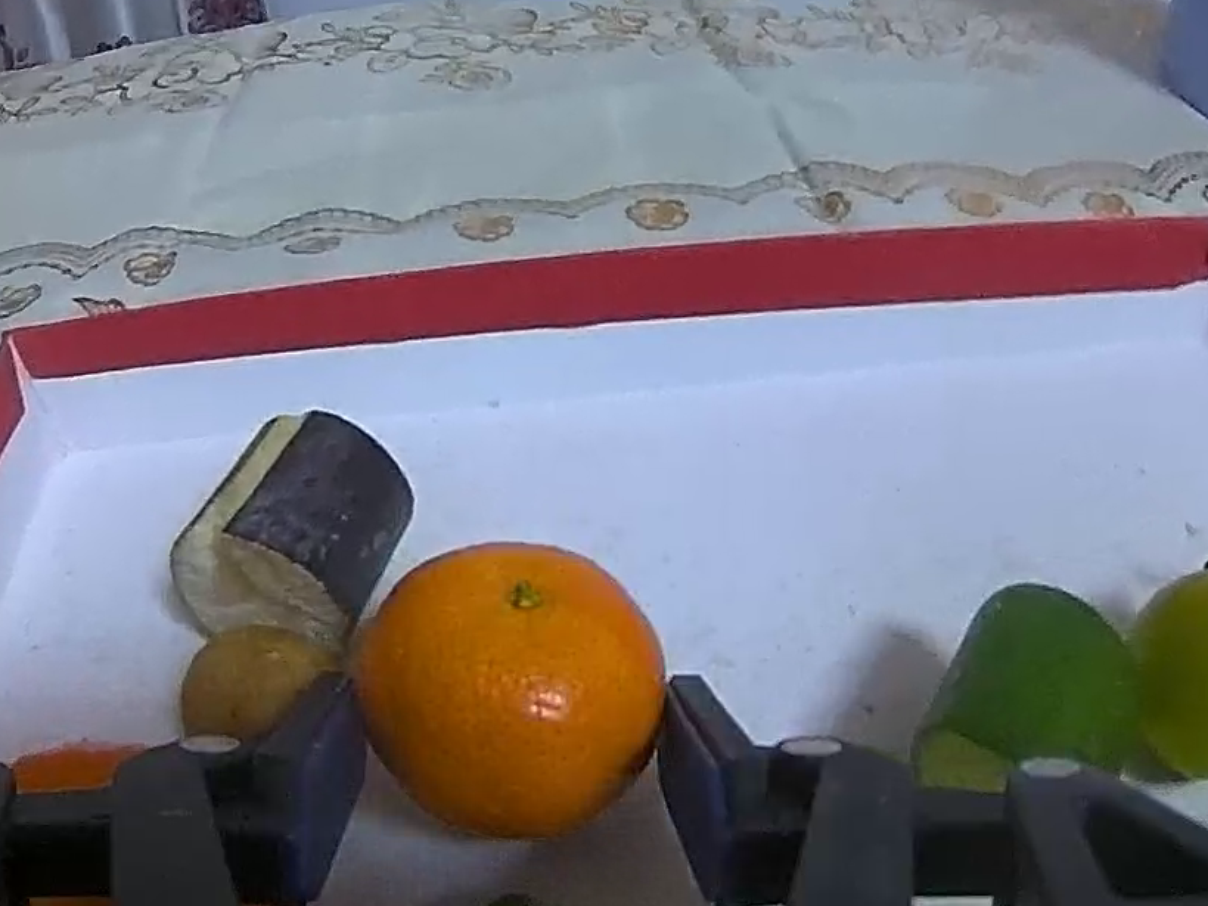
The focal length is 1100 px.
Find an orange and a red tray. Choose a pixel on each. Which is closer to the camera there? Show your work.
Orange: at (509, 686), depth: about 12.8 cm
Red tray: at (592, 276), depth: about 23.7 cm
Compare the depths: 12.8 < 23.7
Closer: orange
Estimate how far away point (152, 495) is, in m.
0.23
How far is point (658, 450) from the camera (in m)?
0.23
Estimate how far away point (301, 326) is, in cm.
23.8
